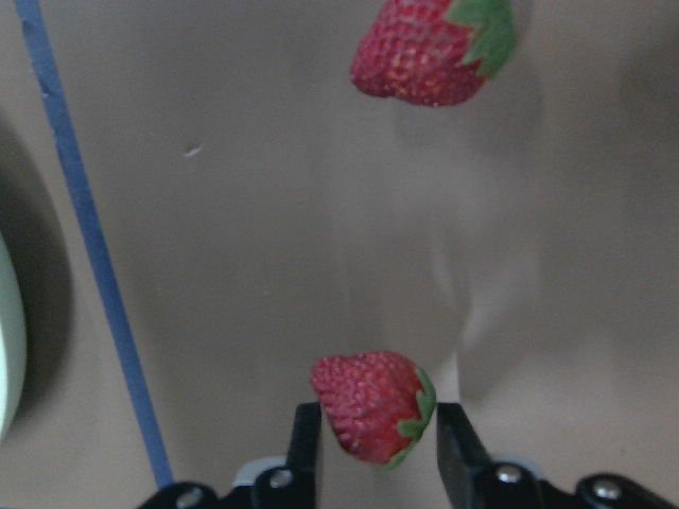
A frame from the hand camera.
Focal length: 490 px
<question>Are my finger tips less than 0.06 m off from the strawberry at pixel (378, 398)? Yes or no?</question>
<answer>yes</answer>
